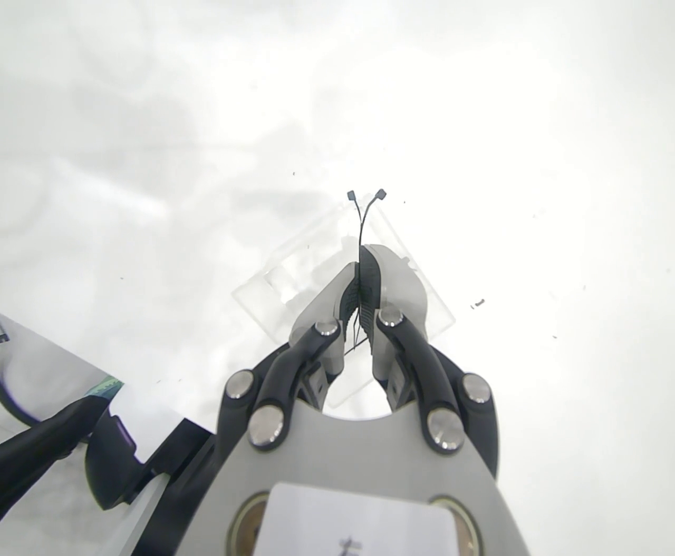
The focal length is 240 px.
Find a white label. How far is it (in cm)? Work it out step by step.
Location: (306, 520)
Opposite edges: (263, 519), (453, 519)
Size in the image = 453 - 263 = 190 px
Physical size ~ 3.5 cm
Depth = focal length * physical size / size in the image = 240 * 3.5 / 190 = 4.4 cm
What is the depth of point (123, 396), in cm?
50.2
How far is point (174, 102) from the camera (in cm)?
14.3
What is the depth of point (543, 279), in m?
0.185
